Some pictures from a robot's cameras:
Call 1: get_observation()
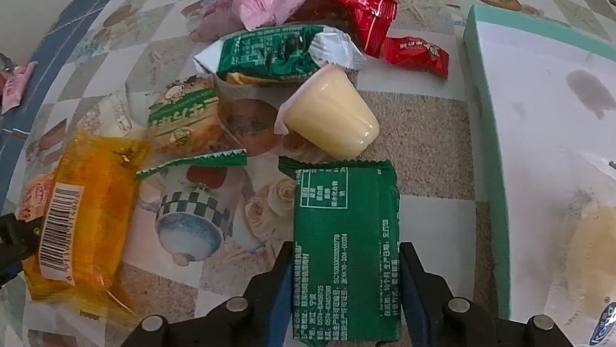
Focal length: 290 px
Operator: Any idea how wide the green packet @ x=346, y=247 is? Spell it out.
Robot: four centimetres
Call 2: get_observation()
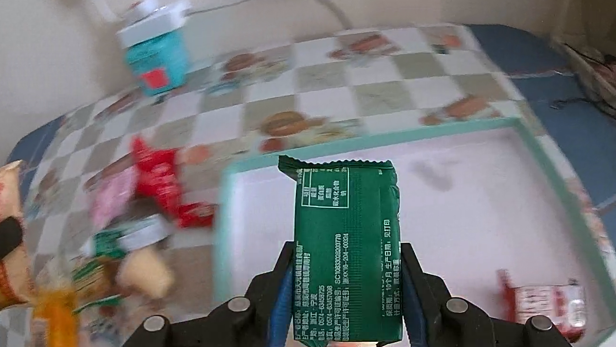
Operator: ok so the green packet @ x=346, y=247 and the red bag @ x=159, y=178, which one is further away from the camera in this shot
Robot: the red bag
